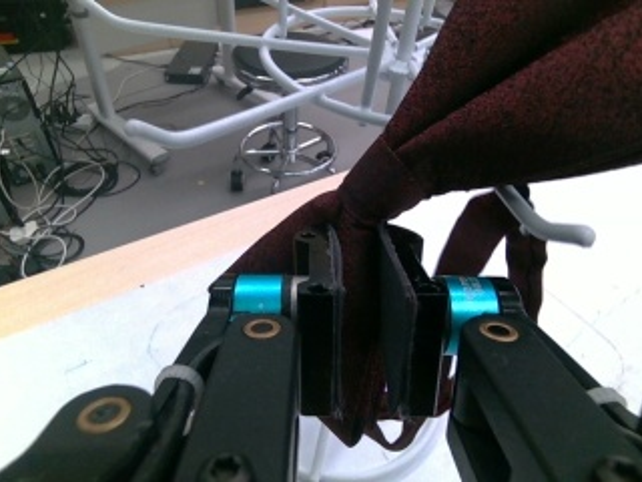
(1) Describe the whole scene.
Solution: A black gripper with bright blue parts pinches a dark red fabric item with straps above a white tabletop with a wooden edge. White tubular frames stand nearby. Behind the table are a round wheeled stool on a grey floor and a tangle of cables on the left.
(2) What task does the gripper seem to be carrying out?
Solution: It seems to be gripping and handling a dark red fabric item near a white tubular frame.
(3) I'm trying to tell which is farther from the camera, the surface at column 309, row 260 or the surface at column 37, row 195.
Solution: the surface at column 37, row 195
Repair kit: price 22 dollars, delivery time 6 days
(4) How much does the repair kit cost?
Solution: The repair kit costs 22 dollars.
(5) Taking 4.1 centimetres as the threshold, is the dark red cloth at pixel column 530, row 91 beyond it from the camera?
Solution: yes
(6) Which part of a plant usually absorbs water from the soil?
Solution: The roots usually absorb water from the soil.
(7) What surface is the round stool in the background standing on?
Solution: The grey floor
